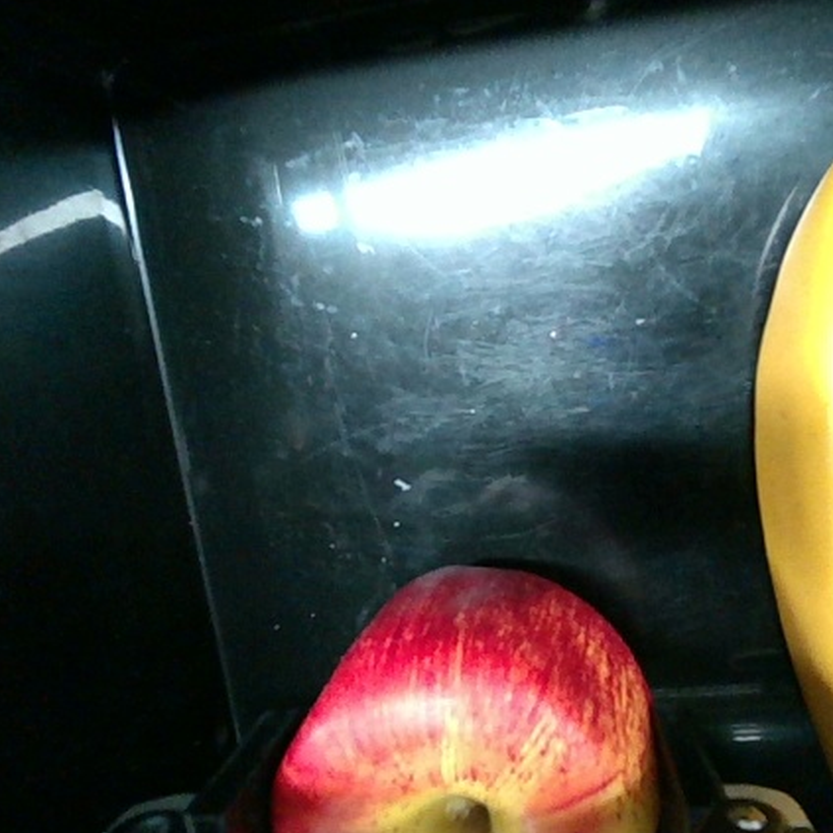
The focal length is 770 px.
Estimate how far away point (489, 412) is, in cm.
17.2
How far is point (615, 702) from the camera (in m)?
0.133
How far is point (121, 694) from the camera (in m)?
0.158
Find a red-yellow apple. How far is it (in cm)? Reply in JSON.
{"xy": [469, 765], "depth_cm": 11.9}
